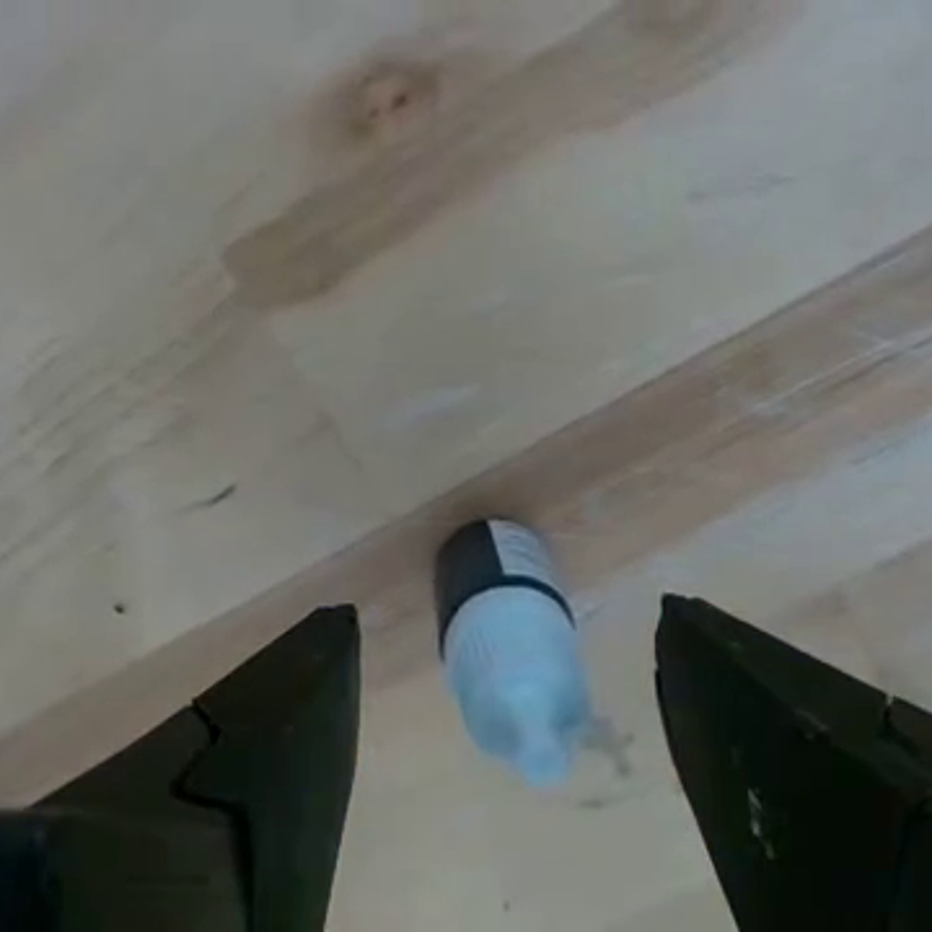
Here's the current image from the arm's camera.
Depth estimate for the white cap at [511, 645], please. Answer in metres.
0.103 metres

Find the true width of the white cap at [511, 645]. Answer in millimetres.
16 millimetres

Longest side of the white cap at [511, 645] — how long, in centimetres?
2.4 centimetres

